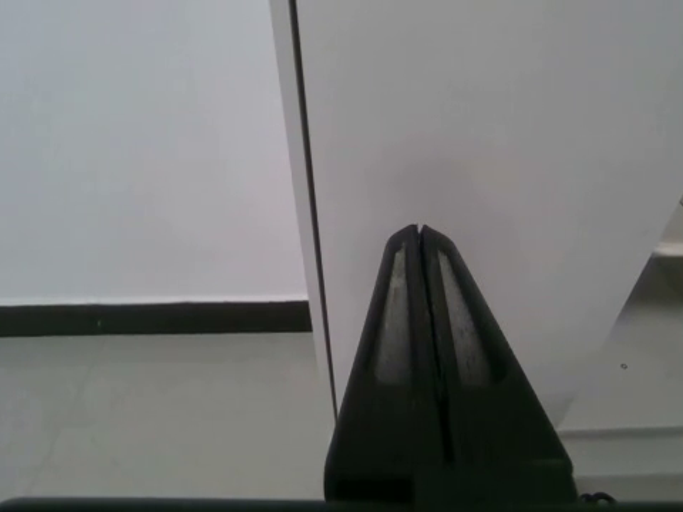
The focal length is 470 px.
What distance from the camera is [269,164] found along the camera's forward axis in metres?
0.530

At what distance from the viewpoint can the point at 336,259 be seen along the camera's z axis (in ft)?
0.907

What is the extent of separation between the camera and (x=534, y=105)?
21.8 cm

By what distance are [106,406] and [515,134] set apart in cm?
63.0

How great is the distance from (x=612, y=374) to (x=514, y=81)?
0.414m

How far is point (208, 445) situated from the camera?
1.944 ft

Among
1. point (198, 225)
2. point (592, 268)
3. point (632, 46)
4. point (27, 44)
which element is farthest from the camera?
point (198, 225)

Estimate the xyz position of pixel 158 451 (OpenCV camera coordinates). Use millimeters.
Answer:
(-224, 241, 592)

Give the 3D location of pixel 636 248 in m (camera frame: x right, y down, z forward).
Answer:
(0.186, -0.005, 0.279)

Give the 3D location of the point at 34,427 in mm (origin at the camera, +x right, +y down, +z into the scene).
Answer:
(-392, 220, 629)

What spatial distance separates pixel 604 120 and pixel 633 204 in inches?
2.52

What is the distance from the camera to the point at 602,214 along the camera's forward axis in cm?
26.2

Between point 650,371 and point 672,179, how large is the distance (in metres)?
0.336

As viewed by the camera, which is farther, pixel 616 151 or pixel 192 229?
pixel 192 229

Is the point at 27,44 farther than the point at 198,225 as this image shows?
No

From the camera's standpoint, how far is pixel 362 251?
27.3cm

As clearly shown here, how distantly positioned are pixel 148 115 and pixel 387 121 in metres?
0.364

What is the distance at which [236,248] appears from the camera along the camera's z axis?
2.007 ft

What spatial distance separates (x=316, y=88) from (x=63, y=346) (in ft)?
2.206

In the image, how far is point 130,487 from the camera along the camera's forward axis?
1.826 feet

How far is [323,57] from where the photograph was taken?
0.660 ft

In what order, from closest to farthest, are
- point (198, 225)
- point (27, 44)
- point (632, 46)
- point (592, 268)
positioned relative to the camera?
point (632, 46)
point (592, 268)
point (27, 44)
point (198, 225)

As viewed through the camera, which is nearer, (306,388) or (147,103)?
(147,103)
